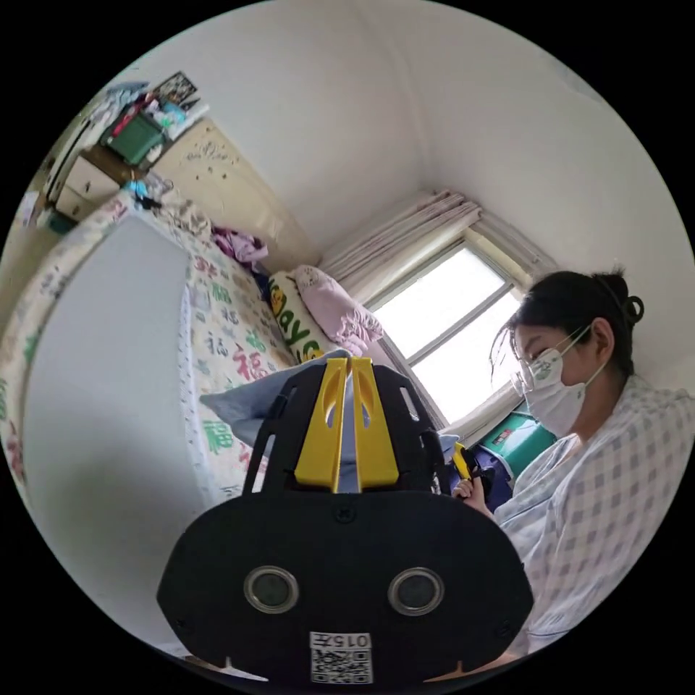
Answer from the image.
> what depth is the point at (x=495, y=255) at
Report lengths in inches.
66 in
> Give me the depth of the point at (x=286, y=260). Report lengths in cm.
186 cm
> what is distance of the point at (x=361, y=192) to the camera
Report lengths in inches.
66 in
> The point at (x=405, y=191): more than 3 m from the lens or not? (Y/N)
N
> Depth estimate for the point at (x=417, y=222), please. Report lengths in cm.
175 cm
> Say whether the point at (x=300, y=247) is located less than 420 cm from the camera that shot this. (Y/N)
Y
